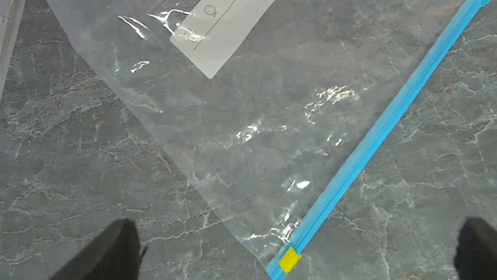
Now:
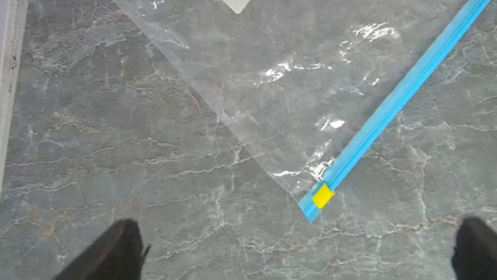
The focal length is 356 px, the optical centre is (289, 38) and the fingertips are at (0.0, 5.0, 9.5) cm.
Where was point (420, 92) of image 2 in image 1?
[380, 151]
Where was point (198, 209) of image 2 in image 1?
[165, 278]
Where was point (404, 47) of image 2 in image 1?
[364, 109]
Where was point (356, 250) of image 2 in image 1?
out of view
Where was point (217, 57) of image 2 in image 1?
[189, 120]
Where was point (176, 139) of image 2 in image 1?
[146, 205]
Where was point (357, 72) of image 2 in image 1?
[321, 133]
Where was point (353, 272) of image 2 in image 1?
out of view
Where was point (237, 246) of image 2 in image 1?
out of view
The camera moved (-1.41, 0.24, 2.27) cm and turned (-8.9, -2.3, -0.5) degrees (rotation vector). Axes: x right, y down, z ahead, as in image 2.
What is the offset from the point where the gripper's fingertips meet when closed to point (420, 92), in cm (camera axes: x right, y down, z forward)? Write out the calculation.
In image 1: (380, 151)
Lens distortion: small
Without the rotation = (380, 151) rotated by (8.9, 2.3, 0.5) degrees = (391, 94)
Parallax in x = 391 - 420 = -29 px
Pixels from centre = 391 - 289 = 102 px
Depth = (focal length * move right - pixels from centre * move ahead) / parallax = (356 * (-1.41) - 102 * 2.27) / (-29) = (-501.96 - 231.54) / (-29) = -733.5 / (-29) = 25.3 cm
Right of the camera: about 9.3 cm
Down from the camera: about 3.6 cm
From the fingertips = (right, down, depth) - fingertips = (9.3, 3.6, 25.3) - (0.0, 5.0, 9.5) = (9.3, -1.4, 15.8) cm
Between the fingers? no
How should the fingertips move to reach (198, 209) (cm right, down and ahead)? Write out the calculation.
In image 1: (165, 278)
Lens distortion: small
Without the rotation = (165, 278) rotated by (8.9, 2.3, 0.5) degrees = (189, 201)
Parallax in x = 189 - 198 = -9 px, too small to triangulate
Estimated depth: about 27.6 cm
Right of the camera: about -7.1 cm
Down from the camera: about 12.4 cm
From the fingertips = (right, down, depth) - fingertips = (-7.1, 12.4, 27.6) - (0.0, 5.0, 9.5) = (-7.1, 7.4, 18.1) cm
Between the fingers? no
